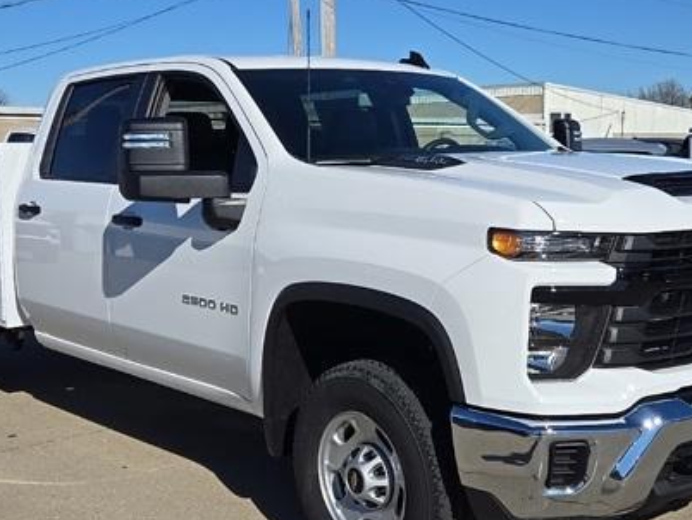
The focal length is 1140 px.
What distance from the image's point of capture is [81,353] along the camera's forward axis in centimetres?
607

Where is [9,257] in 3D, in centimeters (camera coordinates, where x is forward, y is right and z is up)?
(652, -191, 1)

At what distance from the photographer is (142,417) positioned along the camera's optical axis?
23.4 ft

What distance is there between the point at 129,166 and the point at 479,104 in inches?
78.8

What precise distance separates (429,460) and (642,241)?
3.41ft

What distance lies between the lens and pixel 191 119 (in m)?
5.40

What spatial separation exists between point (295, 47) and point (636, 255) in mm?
18064

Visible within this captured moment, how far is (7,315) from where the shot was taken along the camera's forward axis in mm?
6570

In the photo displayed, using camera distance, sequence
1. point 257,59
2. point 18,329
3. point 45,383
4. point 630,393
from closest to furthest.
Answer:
point 630,393 < point 257,59 < point 18,329 < point 45,383

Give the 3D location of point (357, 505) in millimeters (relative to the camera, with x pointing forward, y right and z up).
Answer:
(4334, 43, -934)

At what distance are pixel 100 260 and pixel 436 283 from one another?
7.79ft

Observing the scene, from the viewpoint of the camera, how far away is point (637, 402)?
3631 mm

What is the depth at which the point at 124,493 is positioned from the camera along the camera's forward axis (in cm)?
558

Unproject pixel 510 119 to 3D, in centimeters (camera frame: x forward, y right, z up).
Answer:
(576, 83, 71)

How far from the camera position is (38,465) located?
239 inches

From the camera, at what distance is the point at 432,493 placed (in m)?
3.90

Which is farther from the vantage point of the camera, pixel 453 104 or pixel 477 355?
pixel 453 104

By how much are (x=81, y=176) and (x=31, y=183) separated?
51cm

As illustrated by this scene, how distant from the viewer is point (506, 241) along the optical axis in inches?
143

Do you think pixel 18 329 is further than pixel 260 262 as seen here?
Yes

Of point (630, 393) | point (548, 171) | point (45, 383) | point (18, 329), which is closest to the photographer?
point (630, 393)

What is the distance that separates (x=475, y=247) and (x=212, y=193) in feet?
4.49

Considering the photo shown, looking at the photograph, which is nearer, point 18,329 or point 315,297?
point 315,297
